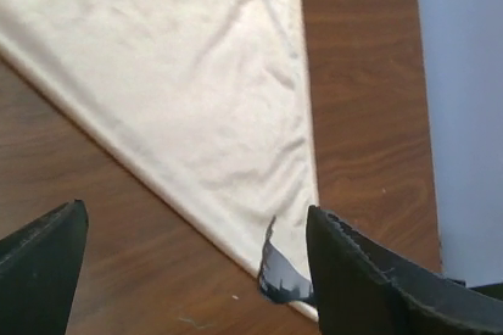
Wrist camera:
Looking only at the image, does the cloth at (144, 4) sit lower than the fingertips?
No.
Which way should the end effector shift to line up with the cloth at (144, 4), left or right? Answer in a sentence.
To grasp the cloth at (144, 4), the jaws have to slide left.
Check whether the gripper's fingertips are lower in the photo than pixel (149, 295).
No.
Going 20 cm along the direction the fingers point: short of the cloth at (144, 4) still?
Yes
